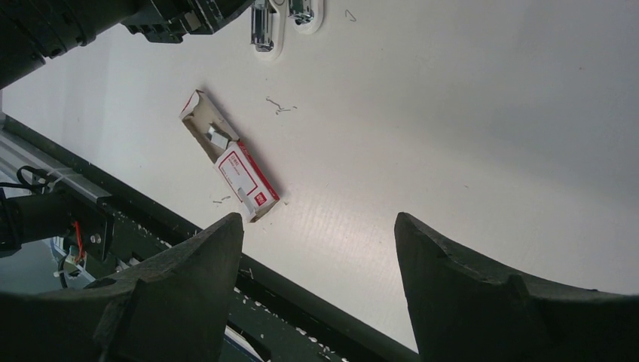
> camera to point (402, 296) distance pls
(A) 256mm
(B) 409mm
(A) 256mm
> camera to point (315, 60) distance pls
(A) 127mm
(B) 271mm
(B) 271mm
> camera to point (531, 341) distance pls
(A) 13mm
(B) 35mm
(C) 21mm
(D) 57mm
(D) 57mm
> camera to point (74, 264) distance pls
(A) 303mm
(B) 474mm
(B) 474mm
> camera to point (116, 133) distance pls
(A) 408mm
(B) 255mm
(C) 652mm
(A) 408mm
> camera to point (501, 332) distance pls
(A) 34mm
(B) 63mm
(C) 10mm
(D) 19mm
(B) 63mm
